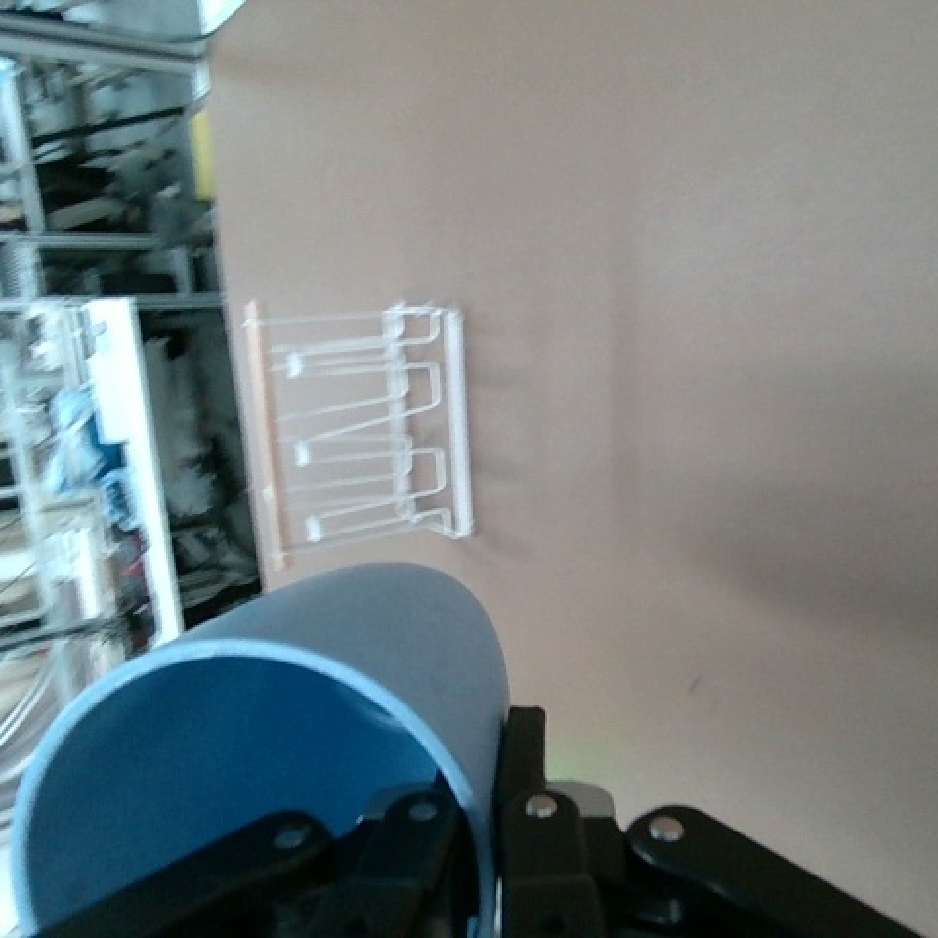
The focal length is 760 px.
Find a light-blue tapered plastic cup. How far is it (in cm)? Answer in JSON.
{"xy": [303, 733], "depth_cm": 19.0}
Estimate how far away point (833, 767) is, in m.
0.48
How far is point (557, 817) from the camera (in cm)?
11.5
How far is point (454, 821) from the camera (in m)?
0.12
